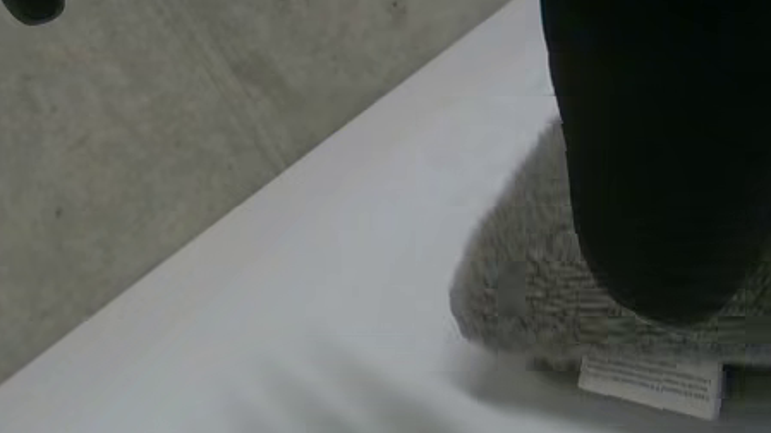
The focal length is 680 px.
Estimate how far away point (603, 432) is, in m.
0.220
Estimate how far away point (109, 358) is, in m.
0.529
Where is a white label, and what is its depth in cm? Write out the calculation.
Pixel: (649, 382)
Opposite edges: (578, 383), (722, 393)
Size in pixels = √((722 - 578)² + (393 - 383)²) = 144 px
Actual size ≈ 4.5 cm
Depth = focal length · actual size / size in pixels = 680 · 4.5 / 144 = 21.2 cm
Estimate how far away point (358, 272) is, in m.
0.418
